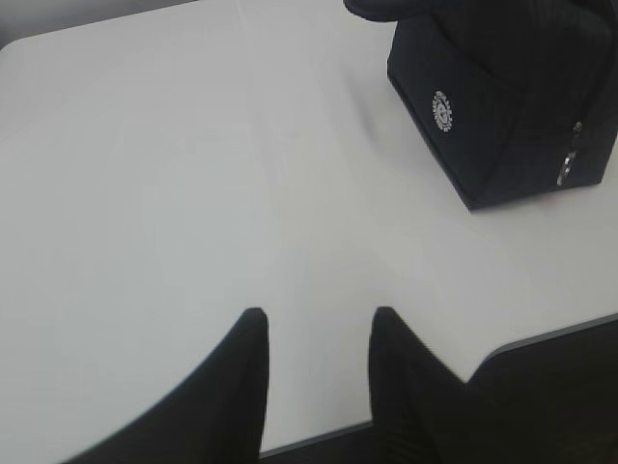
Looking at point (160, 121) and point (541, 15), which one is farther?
point (160, 121)

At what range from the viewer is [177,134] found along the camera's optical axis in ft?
1.639

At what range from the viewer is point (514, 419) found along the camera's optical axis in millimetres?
312

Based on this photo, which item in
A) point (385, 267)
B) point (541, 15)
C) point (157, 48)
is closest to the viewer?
point (541, 15)

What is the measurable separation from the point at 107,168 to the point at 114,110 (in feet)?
0.286

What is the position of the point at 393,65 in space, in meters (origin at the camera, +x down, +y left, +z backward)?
(-0.162, -0.091, -0.512)

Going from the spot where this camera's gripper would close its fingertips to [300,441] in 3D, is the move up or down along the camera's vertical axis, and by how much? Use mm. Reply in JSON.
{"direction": "down", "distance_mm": 113}

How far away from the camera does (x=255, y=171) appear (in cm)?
46.3

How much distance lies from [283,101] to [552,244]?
0.993 ft

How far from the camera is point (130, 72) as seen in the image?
1.859 ft

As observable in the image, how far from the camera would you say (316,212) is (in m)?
0.430

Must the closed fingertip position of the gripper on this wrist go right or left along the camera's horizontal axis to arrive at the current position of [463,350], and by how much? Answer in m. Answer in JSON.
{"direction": "right", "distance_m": 0.109}

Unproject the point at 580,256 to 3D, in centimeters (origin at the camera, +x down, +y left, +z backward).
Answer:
(3.3, -22.1, -38.9)

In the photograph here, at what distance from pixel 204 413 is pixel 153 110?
0.499 meters

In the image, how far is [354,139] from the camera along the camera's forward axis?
0.483 metres

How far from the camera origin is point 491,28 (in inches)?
12.82

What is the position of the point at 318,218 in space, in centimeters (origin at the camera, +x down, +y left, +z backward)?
(0.2, -0.8, -42.6)

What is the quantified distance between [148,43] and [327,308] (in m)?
0.426

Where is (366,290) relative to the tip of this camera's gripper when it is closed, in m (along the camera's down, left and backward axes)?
(0.024, -0.043, -0.261)

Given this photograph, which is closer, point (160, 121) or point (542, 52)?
point (542, 52)

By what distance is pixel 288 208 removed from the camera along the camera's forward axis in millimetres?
435

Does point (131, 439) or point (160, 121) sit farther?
point (160, 121)

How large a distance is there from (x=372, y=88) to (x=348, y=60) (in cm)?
5.8

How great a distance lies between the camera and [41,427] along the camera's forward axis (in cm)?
33.0

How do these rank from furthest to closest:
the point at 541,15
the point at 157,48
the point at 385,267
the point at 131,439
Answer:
the point at 157,48
the point at 385,267
the point at 541,15
the point at 131,439

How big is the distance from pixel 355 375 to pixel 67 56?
52.0 cm

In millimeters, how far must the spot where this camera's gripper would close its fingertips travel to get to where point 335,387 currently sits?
234
